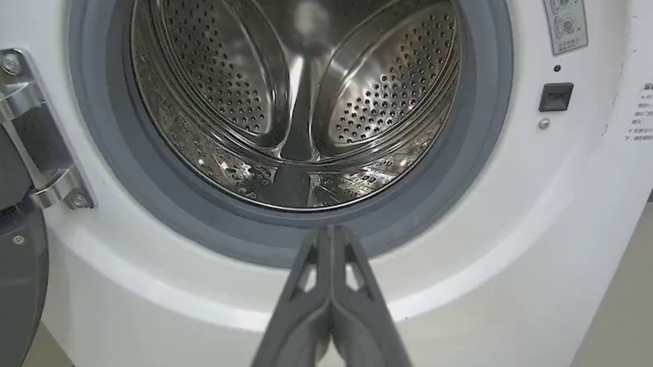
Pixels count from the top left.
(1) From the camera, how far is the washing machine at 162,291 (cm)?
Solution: Around 42.9 centimeters.
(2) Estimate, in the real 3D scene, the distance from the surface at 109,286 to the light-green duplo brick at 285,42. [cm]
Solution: Not in view.
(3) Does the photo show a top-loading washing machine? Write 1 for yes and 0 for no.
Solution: 0
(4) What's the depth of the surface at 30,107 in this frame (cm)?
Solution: Around 32.0 centimeters.
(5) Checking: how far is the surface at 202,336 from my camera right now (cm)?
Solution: Around 44.9 centimeters.
